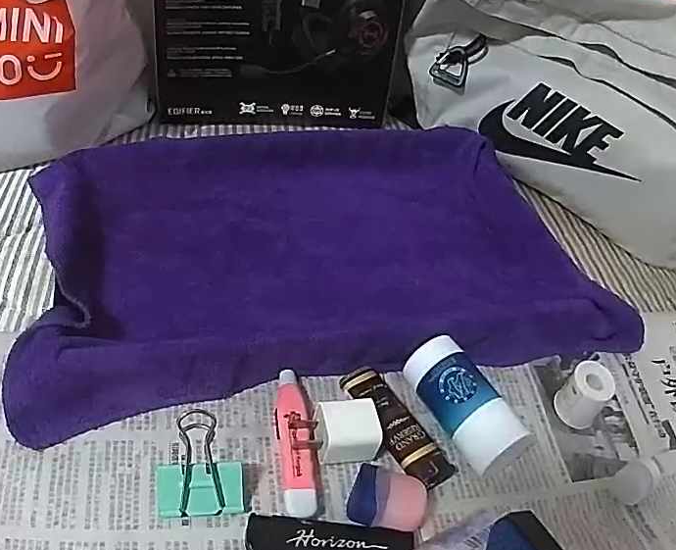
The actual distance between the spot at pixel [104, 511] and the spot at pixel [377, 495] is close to 13.3 cm.
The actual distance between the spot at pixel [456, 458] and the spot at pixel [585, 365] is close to 9.8 cm.
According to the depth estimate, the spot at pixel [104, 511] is 25.9 cm from the camera.
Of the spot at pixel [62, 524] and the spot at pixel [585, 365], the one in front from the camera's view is the spot at pixel [62, 524].
